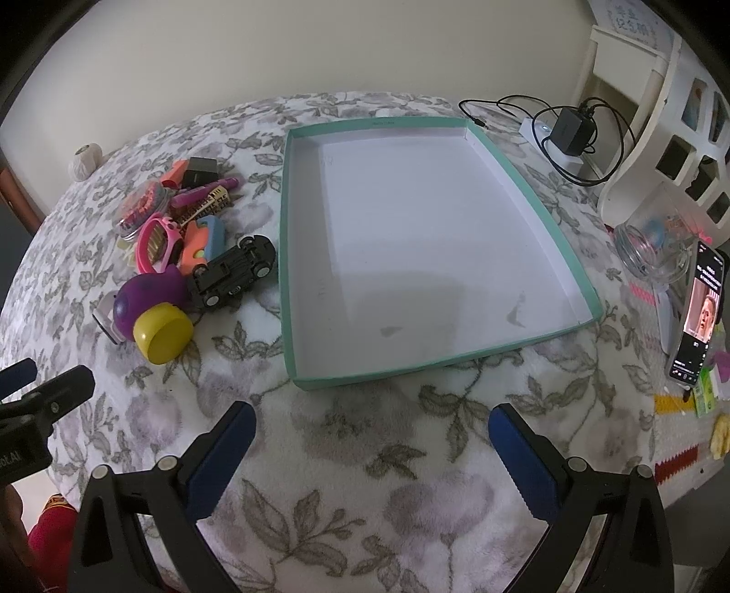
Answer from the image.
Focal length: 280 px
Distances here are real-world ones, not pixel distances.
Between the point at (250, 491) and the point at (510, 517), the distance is 17.2 cm.
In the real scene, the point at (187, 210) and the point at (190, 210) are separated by 0.4 cm, point to point.
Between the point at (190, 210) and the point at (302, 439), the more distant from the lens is the point at (190, 210).
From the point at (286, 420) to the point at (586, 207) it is 40.6 cm.
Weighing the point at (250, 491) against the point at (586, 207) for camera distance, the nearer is the point at (250, 491).
